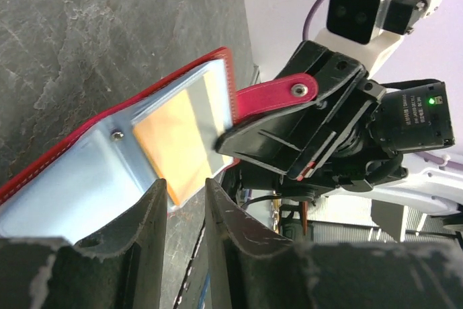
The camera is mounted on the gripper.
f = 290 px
Q: how much left or right till im lined up with the red cover at pixel [270, 95]
[centimeters] Return JSON. Count right as positive.
A: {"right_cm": 5.6}
Q: tcp to the red cover at pixel [270, 95] along the approach axis, how far
[centimeters] Return JSON.
A: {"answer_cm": 6.8}
